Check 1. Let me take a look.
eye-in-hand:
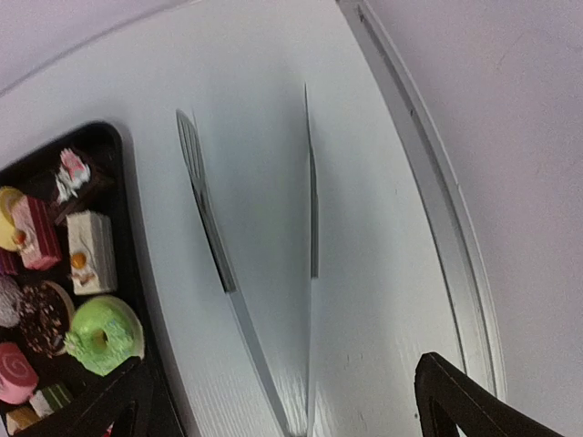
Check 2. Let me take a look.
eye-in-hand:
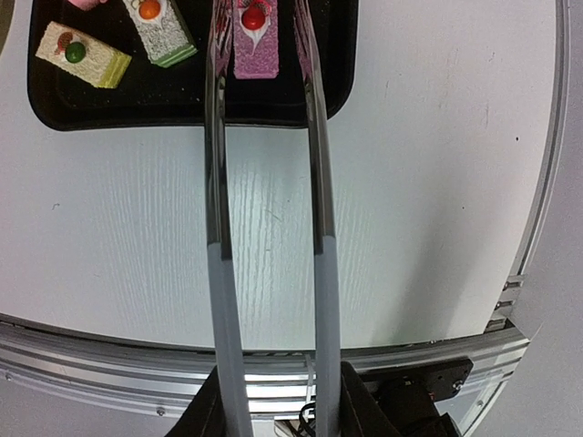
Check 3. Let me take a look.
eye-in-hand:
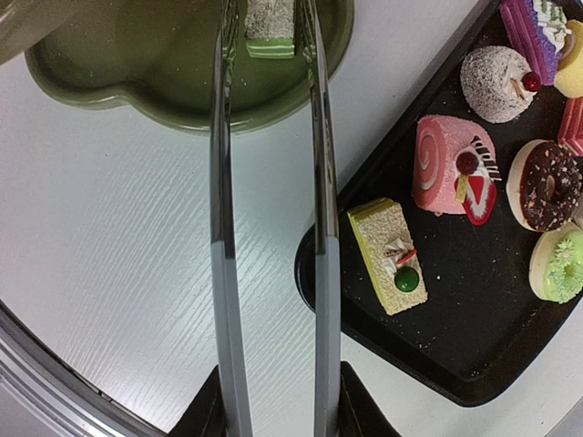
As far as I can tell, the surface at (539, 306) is two hundred fourteen millimetres from the camera.
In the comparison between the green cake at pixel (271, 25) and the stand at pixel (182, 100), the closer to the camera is the green cake.
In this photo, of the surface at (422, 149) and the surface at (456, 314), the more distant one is the surface at (456, 314).
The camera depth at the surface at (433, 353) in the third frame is two hundred twenty-one millimetres.
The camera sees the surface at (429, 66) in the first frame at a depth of two hundred thirty-nine millimetres.
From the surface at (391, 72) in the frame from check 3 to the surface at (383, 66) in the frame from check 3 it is eight millimetres.
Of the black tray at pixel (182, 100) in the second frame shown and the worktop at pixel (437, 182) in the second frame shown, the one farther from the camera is the worktop.
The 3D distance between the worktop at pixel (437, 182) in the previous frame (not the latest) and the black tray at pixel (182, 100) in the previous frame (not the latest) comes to two hundred sixteen millimetres.
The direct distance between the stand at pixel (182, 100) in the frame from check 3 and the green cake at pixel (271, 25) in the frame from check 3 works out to seventy-three millimetres.
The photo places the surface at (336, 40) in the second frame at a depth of one hundred ninety-one millimetres.
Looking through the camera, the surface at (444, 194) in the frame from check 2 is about two hundred fifty-one millimetres away.
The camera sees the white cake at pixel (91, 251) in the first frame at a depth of two hundred thirteen millimetres.
